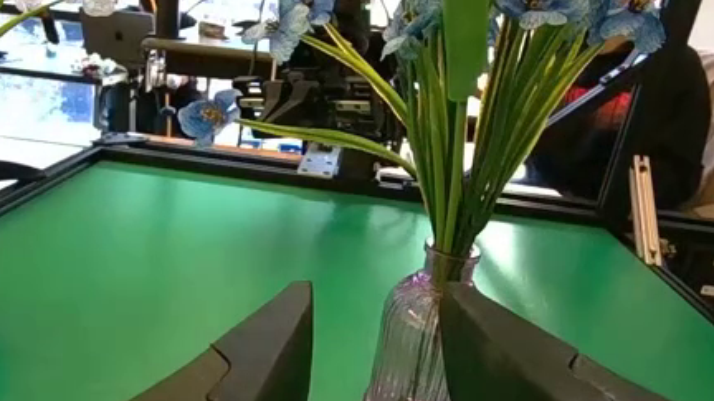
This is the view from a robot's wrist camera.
**If I'm looking through this camera, how far away is the spot at pixel (247, 167)? In m, please.**
about 0.74 m

**how much further is the spot at pixel (136, 27) than the spot at pixel (215, 179) from the cam
In m, please.**
about 1.09 m

**How distant is the spot at pixel (247, 167) from the spot at pixel (663, 213)? In m, please.**
about 0.59 m

**i need the depth for the spot at pixel (537, 220)
In m, please.**
about 0.75 m

**What distance separates the spot at pixel (476, 210) from the camera? In m, please.**
about 0.26 m

